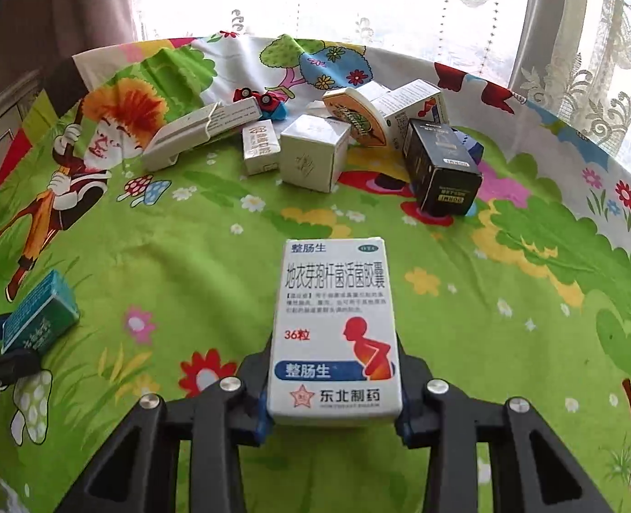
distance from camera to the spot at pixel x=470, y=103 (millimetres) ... 244
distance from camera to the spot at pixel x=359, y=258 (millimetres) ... 104
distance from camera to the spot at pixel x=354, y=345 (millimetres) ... 83
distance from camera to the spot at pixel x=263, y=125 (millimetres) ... 249
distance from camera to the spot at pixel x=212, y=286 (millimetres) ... 149
